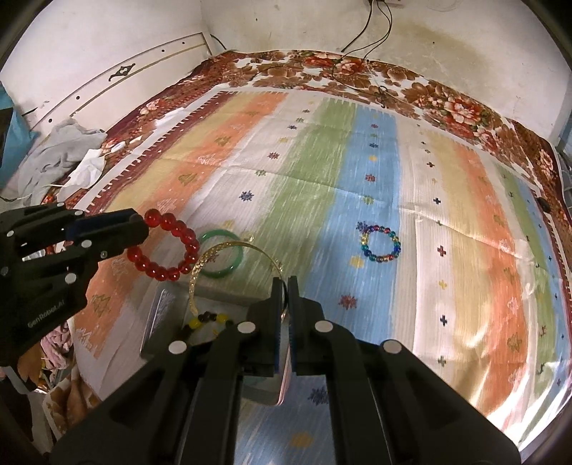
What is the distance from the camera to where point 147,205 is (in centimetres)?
34.1

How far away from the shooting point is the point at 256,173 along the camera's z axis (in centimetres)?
38.3

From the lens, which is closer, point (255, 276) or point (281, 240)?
point (255, 276)

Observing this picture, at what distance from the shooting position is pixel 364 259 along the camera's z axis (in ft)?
0.93

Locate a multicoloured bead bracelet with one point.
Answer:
[380,243]

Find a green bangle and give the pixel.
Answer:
(223,257)

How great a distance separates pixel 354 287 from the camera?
0.26 meters

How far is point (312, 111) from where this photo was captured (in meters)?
0.54

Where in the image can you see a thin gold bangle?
(198,268)

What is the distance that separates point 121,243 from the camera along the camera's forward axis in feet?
0.35

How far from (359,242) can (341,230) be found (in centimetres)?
3.2

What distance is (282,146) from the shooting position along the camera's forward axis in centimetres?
43.5

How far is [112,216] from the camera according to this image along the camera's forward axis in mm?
116

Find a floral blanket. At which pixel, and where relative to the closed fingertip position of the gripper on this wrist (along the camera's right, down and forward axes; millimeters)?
[446,103], offset (641, -547, 458)

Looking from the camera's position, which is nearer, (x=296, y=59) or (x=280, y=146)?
(x=280, y=146)

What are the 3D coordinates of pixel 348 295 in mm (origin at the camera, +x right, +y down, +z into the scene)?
(76, 78, 253)

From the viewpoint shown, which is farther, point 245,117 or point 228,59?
point 228,59

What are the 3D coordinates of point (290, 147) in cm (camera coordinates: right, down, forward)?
(0.9, -17.3, 43.1)

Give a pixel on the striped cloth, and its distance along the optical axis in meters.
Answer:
(464,215), 0.326 meters

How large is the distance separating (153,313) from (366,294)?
243 mm

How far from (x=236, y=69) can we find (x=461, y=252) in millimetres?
1056

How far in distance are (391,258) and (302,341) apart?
0.25m
